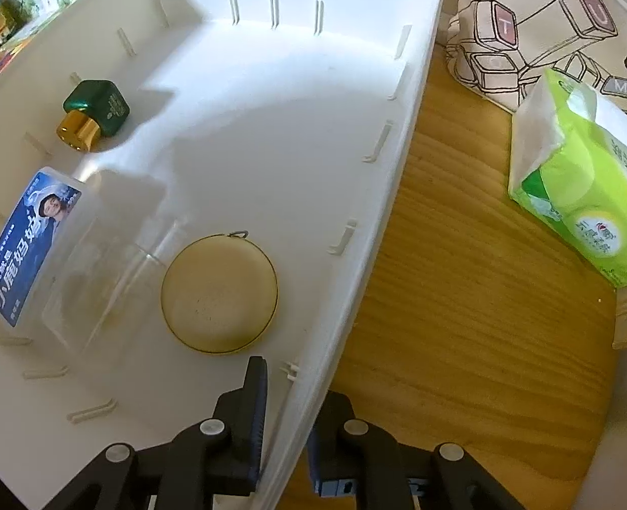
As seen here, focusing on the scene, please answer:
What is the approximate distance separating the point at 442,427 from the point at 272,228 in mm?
138

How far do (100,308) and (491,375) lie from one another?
0.21m

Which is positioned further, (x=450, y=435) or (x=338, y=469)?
(x=450, y=435)

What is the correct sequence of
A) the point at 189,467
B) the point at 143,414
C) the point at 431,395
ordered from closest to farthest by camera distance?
the point at 189,467 → the point at 143,414 → the point at 431,395

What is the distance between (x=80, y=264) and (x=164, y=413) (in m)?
0.08

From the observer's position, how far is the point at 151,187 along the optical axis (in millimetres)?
139

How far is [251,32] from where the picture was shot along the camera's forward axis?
6.86 inches

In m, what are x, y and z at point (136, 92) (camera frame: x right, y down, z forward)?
(-0.106, -0.105, 0.153)

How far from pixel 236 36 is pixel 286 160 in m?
0.12

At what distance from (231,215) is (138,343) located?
71 millimetres

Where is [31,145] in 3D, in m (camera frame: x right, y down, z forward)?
(-0.167, -0.073, 0.122)

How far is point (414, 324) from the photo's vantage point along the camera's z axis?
0.526 feet

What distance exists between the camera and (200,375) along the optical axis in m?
0.12

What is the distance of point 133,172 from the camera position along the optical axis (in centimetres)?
14.1

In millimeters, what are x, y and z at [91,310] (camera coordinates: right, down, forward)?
(-104, 24, 118)

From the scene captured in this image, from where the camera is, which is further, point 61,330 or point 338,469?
point 61,330

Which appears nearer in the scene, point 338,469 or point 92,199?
point 338,469

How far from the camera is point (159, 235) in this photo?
133 mm

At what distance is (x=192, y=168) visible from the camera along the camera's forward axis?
5.61 inches

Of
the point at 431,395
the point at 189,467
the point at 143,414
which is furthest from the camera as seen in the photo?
the point at 431,395

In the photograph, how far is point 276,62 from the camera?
0.16 metres

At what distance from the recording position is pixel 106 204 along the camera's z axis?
13.4cm

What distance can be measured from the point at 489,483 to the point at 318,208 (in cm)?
12.3
